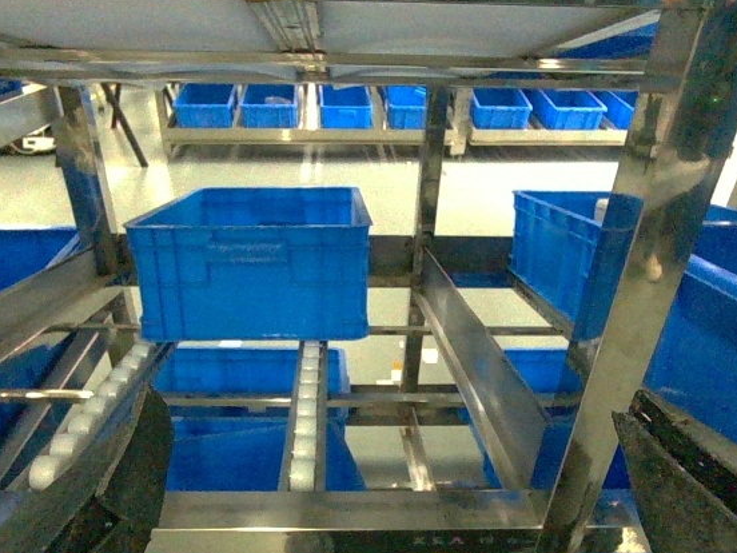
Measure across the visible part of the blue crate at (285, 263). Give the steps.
True size ~ 30.0 cm
Opposite edges: (138, 266), (368, 262)
Size in the image = sqrt((368 - 138)**2 + (266 - 262)**2) = 230 px
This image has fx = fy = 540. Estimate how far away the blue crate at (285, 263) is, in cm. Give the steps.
Distance = focal length * true size / size in the image = 540 * 30.0 / 230 = 70.4 cm
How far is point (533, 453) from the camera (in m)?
0.49
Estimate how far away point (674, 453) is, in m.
0.08
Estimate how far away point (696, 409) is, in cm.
53.8
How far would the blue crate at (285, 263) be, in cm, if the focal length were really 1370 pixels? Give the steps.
Distance = focal length * true size / size in the image = 1370 * 30.0 / 230 = 178.7 cm
